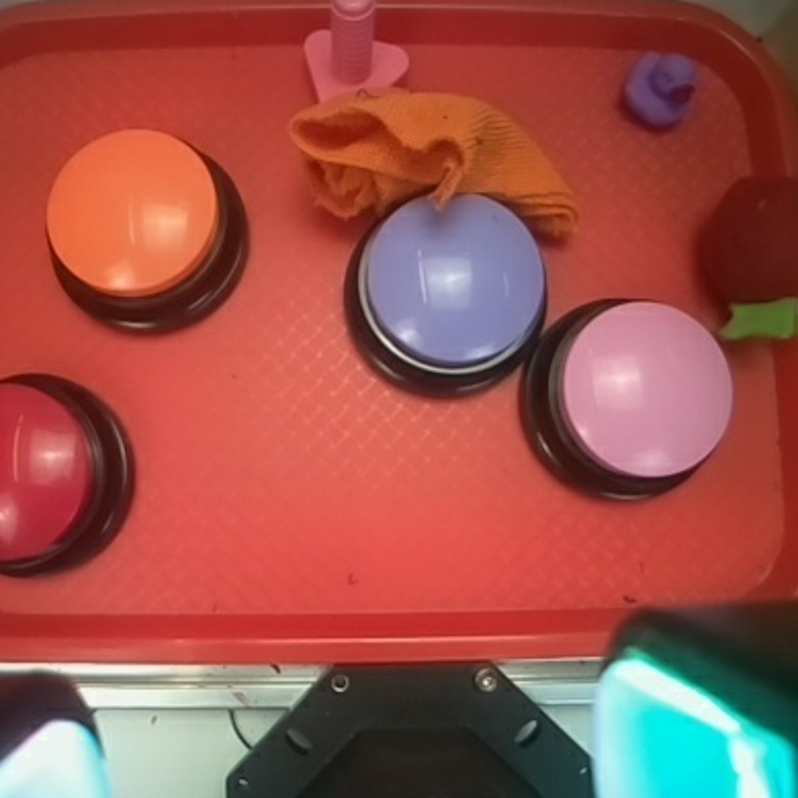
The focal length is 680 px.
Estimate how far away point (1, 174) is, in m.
0.307
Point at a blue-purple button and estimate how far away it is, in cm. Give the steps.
Location: (453, 279)
Edges: (359, 295), (545, 286)
Apparent size = √((545 − 359)² + (295 − 286)²) = 186 px
Real size ≈ 7.6 cm
Depth = focal length × real size ÷ apparent size = 680 × 7.6 ÷ 186 = 27.8 cm
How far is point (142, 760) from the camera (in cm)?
29.0
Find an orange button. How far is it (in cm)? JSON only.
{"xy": [140, 215], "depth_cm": 27.1}
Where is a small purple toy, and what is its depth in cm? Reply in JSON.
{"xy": [661, 91], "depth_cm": 29.4}
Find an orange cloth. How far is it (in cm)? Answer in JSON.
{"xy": [424, 144], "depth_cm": 23.8}
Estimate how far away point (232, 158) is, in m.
0.308
